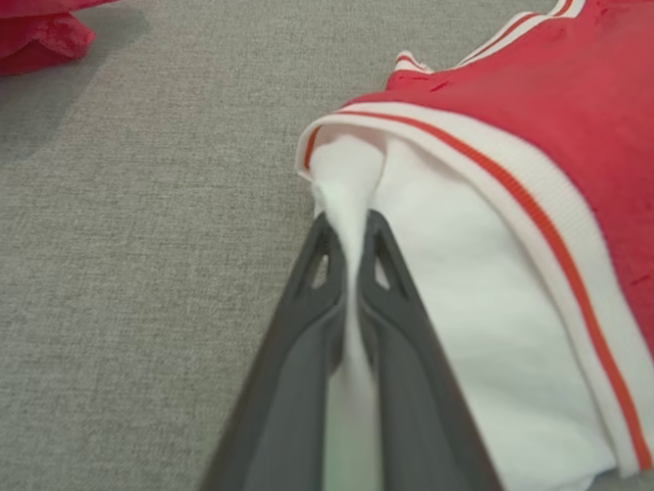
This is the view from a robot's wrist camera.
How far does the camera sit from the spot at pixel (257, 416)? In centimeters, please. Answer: approx. 6.5 cm
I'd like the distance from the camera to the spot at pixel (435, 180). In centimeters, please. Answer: approx. 10.8 cm
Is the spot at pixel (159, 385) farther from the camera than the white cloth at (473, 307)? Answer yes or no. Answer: yes
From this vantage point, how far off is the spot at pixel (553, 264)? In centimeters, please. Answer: approx. 10.4 cm
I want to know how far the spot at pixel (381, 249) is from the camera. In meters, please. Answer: approx. 0.095 m
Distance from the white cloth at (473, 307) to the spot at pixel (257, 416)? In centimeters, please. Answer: approx. 5.5 cm
